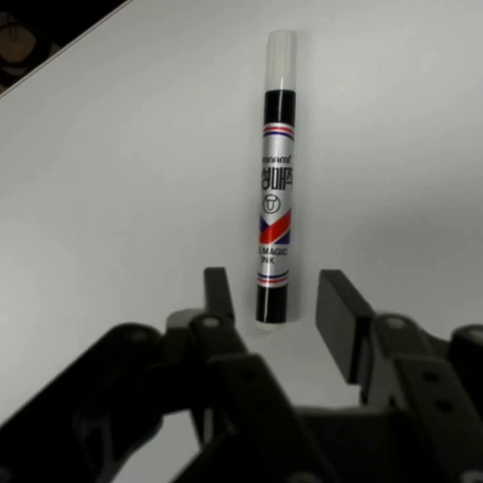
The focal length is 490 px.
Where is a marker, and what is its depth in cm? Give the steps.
Location: (275, 181)
Opposite edges: (271, 323), (282, 30)
Apparent size = sqrt((282 - 271)^2 + (323 - 30)^2) = 293 px
Physical size: about 14.6 cm
Distance = focal length * physical size / apparent size = 490 * 14.6 / 293 = 24.4 cm
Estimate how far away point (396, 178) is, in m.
0.245
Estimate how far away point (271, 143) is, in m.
0.244
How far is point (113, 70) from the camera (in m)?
0.265
